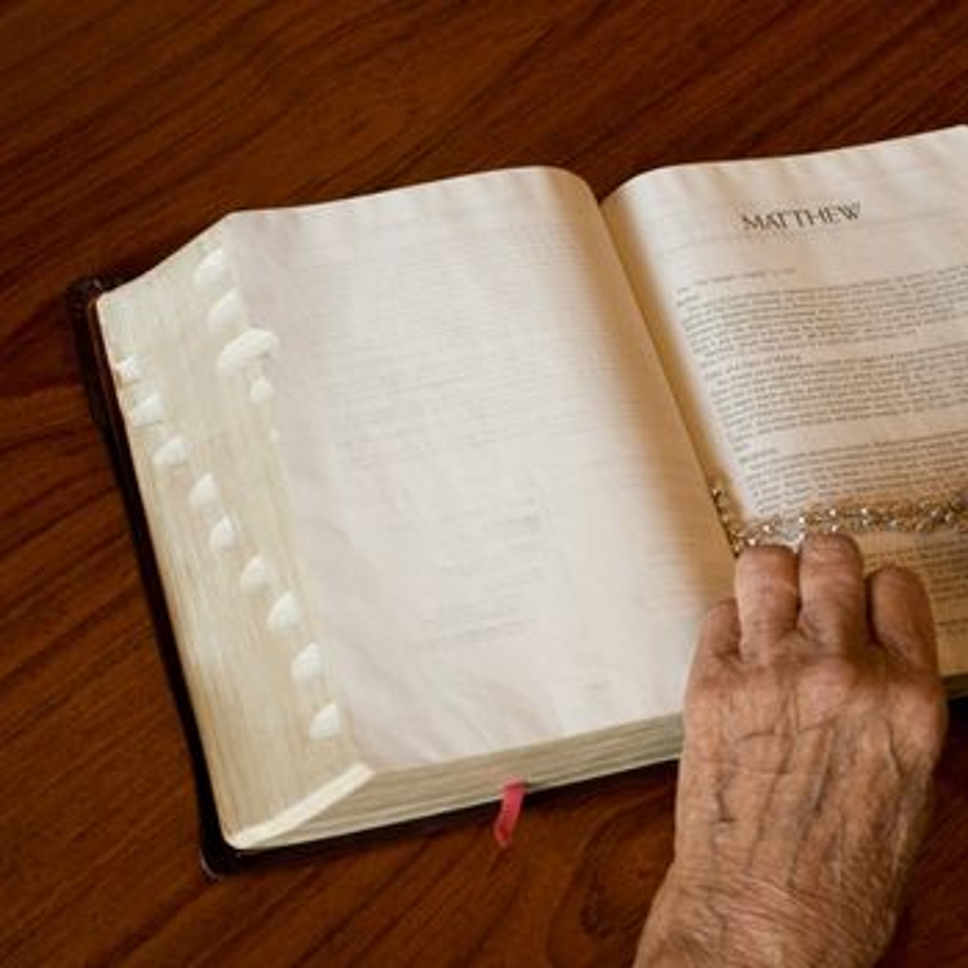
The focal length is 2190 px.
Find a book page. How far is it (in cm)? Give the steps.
Location: (479, 463)
Edges: (396, 192), (562, 734)
Size in the image = √((562 - 396)² + (734 - 192)²) = 567 px
Physical size ≈ 19.9 cm
Distance = focal length · physical size / size in the image = 2190 · 19.9 / 567 = 76.9 cm
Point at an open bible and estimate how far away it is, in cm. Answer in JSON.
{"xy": [571, 452], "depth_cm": 76.9}
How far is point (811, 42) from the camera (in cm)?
93.9
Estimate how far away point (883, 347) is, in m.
0.834
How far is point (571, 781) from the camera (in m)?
0.763
